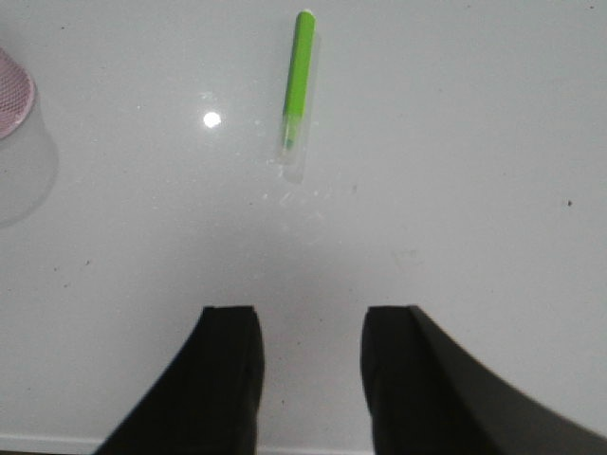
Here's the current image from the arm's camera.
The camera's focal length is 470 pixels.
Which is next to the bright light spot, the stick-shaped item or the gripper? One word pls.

Stick

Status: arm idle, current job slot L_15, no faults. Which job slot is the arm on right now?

The arm is on job slot L_15.

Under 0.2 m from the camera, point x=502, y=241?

no

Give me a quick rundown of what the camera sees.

A slim green stick-shaped item lies on a shiny pale tabletop with a bright light reflection near it. Part of a pinkish mesh object shows at the left edge. Two dark gripper fingers reach in from the bottom.

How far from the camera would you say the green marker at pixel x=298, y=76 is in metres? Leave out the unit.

0.365

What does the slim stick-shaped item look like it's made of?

It looks like plastic.

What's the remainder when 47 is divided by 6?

The remainder is 5.

